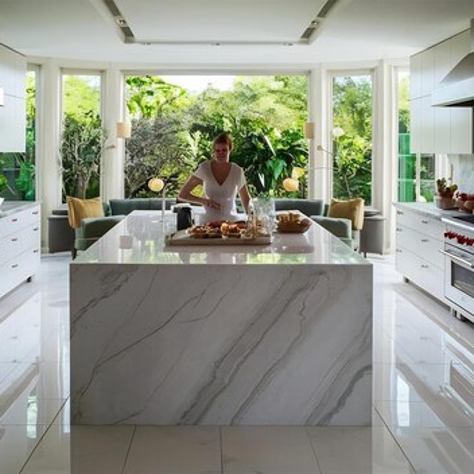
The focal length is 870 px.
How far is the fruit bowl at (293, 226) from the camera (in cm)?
563.7
